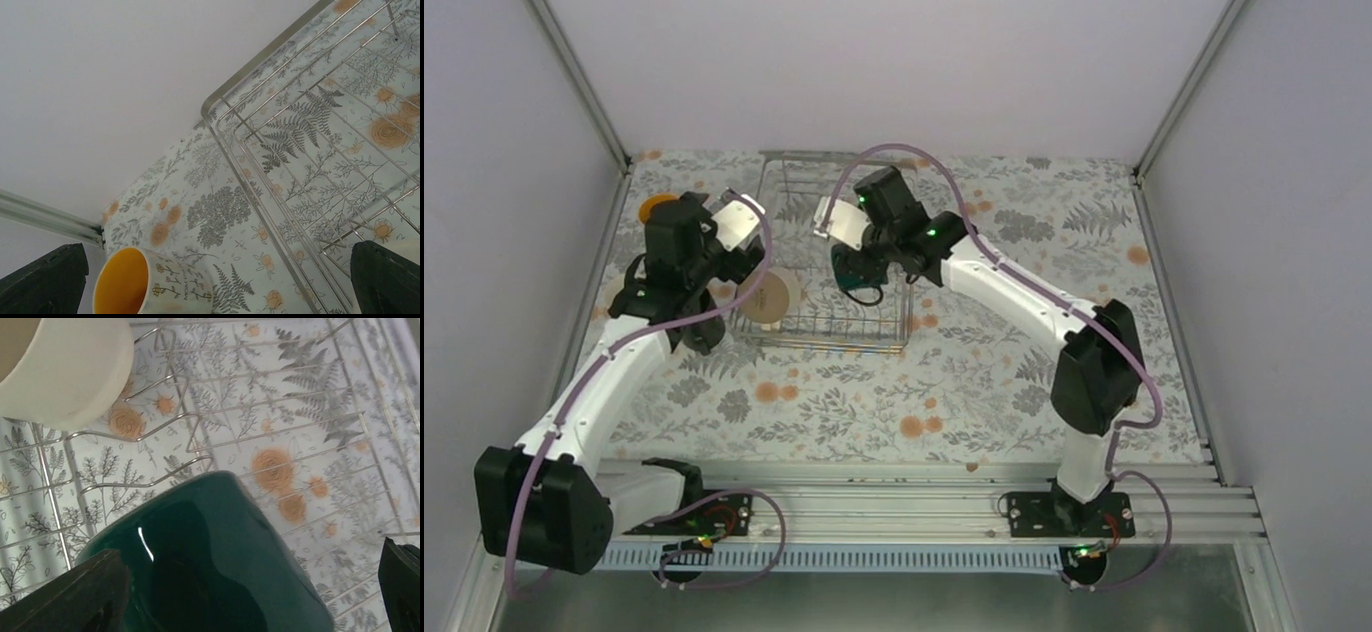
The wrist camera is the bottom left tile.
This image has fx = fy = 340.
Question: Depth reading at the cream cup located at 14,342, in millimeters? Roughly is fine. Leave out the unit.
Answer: 143

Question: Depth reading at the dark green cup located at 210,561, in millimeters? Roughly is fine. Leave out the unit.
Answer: 127

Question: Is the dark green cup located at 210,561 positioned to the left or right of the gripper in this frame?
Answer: left

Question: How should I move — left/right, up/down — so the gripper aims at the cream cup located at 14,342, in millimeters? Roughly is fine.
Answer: 107 left / 51 up

